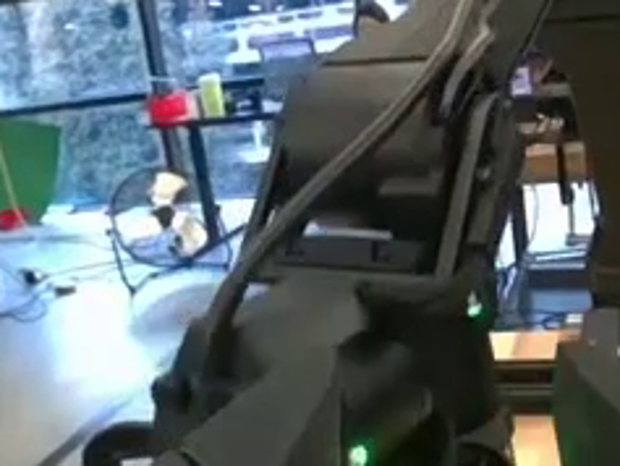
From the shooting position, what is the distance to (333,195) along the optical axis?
0.24 metres

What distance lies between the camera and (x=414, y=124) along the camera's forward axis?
254 millimetres

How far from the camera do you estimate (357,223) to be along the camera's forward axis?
246mm

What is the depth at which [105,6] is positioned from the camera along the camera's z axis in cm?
520.2

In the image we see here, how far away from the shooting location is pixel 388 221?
9.72 inches

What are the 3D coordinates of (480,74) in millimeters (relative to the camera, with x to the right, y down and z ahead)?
(55, -51, 268)

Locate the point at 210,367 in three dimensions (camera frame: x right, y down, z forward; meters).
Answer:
(-0.026, 0.036, 0.226)

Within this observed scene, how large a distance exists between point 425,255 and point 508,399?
1.676 ft

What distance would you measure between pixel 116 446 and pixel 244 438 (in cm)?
66.8

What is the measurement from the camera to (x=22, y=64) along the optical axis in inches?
214.13

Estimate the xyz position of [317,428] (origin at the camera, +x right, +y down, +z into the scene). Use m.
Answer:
(0.001, 0.020, 0.085)

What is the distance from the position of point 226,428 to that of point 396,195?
17.3 cm

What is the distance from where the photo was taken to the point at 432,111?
0.26 m

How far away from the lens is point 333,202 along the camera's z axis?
24.3 centimetres

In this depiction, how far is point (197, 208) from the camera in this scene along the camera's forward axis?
4.80 meters
